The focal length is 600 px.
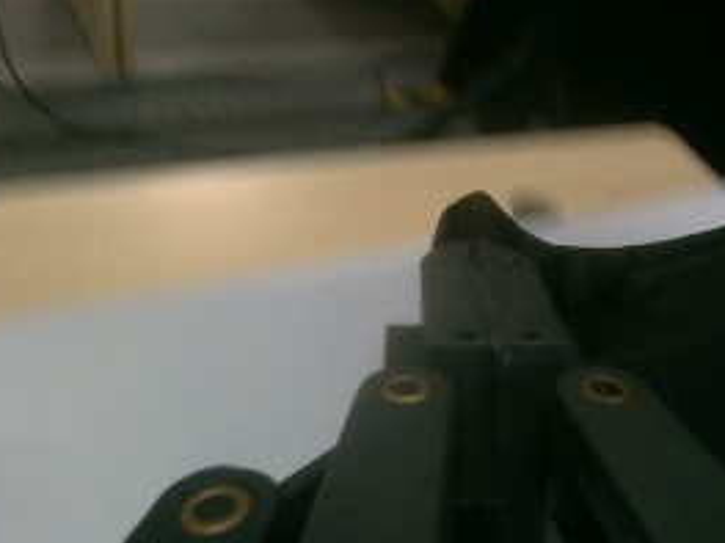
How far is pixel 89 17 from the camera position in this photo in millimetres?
1387

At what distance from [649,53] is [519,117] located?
1.231ft

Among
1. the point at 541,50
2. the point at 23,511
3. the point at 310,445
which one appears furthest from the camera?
the point at 541,50

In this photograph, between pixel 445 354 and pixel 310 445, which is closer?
pixel 445 354

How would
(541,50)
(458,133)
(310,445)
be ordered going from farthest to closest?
(458,133), (541,50), (310,445)

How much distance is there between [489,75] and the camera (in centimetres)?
144.7

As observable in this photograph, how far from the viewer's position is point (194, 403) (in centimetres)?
27.1

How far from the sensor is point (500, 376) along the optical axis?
0.260 feet

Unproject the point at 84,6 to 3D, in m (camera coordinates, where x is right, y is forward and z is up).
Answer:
(-0.627, 1.393, 0.601)

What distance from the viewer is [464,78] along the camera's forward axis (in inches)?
59.55

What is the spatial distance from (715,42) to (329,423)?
3.175 ft

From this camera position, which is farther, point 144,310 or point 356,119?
point 356,119

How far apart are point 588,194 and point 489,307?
1.401 ft

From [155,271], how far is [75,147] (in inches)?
41.28

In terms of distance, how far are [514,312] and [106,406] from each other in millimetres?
223

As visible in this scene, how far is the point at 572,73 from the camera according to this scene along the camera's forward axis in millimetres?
1211

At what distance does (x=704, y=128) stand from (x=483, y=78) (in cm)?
62.9

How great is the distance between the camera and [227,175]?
1.290 ft

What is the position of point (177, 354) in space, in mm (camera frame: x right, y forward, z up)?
(-84, 284, -38)

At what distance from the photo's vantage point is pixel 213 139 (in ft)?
4.437

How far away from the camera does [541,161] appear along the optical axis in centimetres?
49.3

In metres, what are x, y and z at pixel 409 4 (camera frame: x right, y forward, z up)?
(0.160, 1.983, 0.901)
